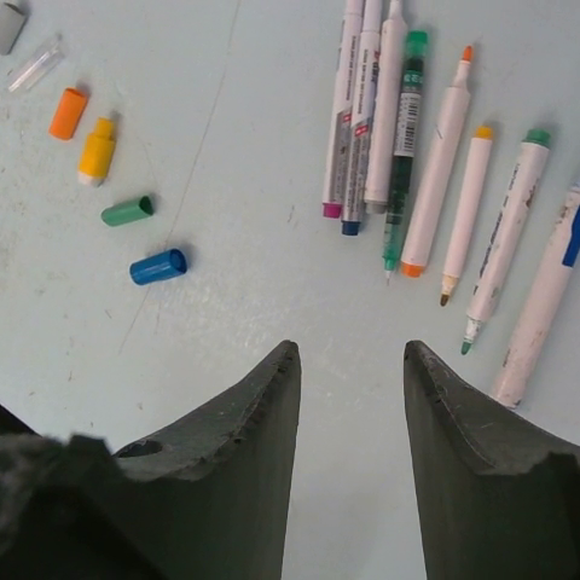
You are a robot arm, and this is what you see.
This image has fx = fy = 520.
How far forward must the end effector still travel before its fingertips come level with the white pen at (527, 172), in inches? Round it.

4 inches

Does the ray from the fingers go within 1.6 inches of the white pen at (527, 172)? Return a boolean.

False

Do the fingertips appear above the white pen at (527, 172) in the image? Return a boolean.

False

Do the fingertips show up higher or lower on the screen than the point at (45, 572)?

Higher

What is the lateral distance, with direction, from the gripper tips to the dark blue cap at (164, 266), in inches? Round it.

Left 4 inches

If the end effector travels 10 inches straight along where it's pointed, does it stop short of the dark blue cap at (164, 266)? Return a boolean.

False

